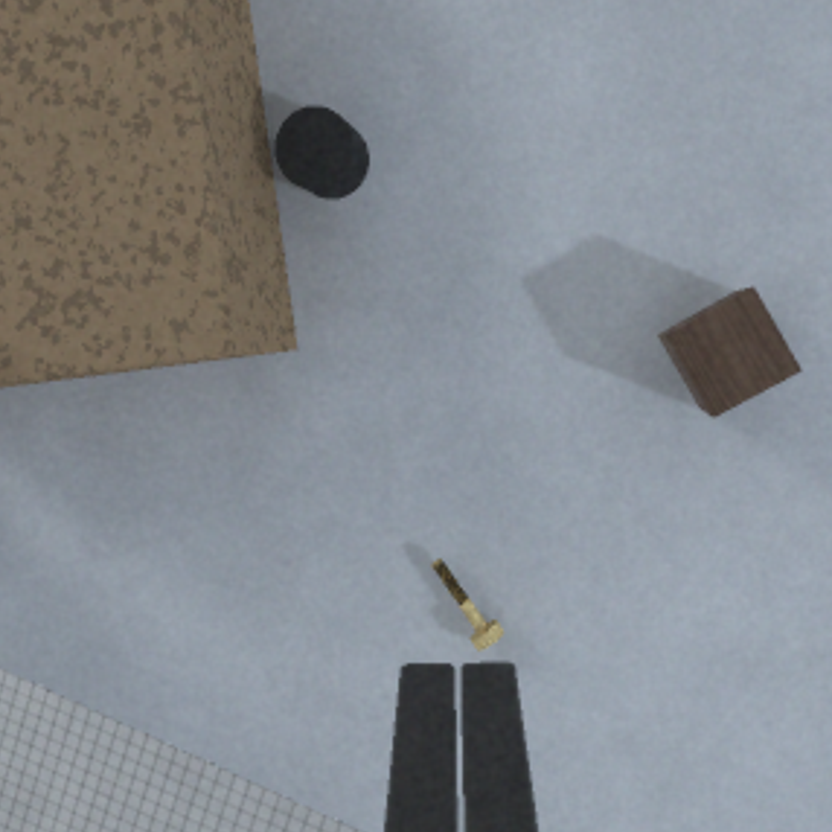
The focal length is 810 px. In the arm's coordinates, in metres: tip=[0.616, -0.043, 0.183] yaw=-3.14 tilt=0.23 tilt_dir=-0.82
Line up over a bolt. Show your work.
Bolt: pixel (466, 606)
Where the gripper would land: (515, 528)
Gap right in the image ≈ -0.018 m
Gap up in the image ≈ -0.027 m
Image right, in the arm's axes = (cos(yaw), sin(yaw)) = (cos(-3.14), sin(-3.14)) = (-1.000, -0.002)
Image up, in the arm's axes = (-sin(yaw), cos(yaw)) = (0.002, -1.000)
Move = gap right × image right + gap up × image up = -0.018 × (-1.000, -0.002) + (-0.027) × (0.002, -1.000) = (0.018, 0.027) m
Goal = tip + move = (0.616, -0.043) + (0.018, 0.027) = (0.634, -0.016) m
Length of the move = √(0.018² + 0.027²) = 0.032 m
Lined up to begin with (within 0.02 m)? 0.032 ≥ 0.02, so no
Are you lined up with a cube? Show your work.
Cube: pixel (728, 353)
Where the gripper would land: (515, 528)
Gap right in the image ≈ 0.068 m
Gap up in the image ≈ 0.064 m
Image right, in the arm's axes = (cos(yaw), sin(yaw)) = (cos(-3.14), sin(-3.14)) = (-1.000, -0.002)
Image up, in the arm's axes = (-sin(yaw), cos(yaw)) = (0.002, -1.000)
Move = gap right × image right + gap up × image up = 0.068 × (-1.000, -0.002) + 0.064 × (0.002, -1.000) = (-0.068, -0.064) m
Goal = tip + move = (0.616, -0.043) + (-0.068, -0.064) = (0.548, -0.107) m
Length of the move = √((-0.068)² + (-0.064)²) = 0.093 m
Lined up (within 0.02 m)? 0.093 ≥ 0.02, so no
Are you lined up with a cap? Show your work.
Cap: pixel (321, 152)
Where the gripper would land: (515, 528)
Gap right in the image ≈ -0.063 m
Gap up in the image ≈ 0.133 m
Image right, in the arm's axes = (cos(yaw), sin(yaw)) = (cos(-3.14), sin(-3.14)) = (-1.000, -0.002)
Image up, in the arm's axes = (-sin(yaw), cos(yaw)) = (0.002, -1.000)
Move = gap right × image right + gap up × image up = -0.063 × (-1.000, -0.002) + 0.133 × (0.002, -1.000) = (0.063, -0.133) m
Goal = tip + move = (0.616, -0.043) + (0.063, -0.133) = (0.679, -0.176) m
Length of the move = √(0.063² + (-0.133)²) = 0.147 m
Lined up (within 0.02 m)? 0.147 ≥ 0.02, so no
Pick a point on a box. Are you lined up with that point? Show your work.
Box: pixel (7, 123)
Where the gripper would land: (515, 528)
Gap right in the image ≈ -0.152 m
Gap up in the image ≈ 0.139 m
Image right, in the arm's axes = (cos(yaw), sin(yaw)) = (cos(-3.14), sin(-3.14)) = (-1.000, -0.002)
Image up, in the arm's axes = (-sin(yaw), cos(yaw)) = (0.002, -1.000)
Move = gap right × image right + gap up × image up = -0.152 × (-1.000, -0.002) + 0.139 × (0.002, -1.000) = (0.152, -0.139) m
Goal = tip + move = (0.616, -0.043) + (0.152, -0.139) = (0.768, -0.182) m
Length of the move = √(0.152² + (-0.139)²) = 0.206 m
Lined up (within 0.02 m)? 0.206 ≥ 0.02, so no
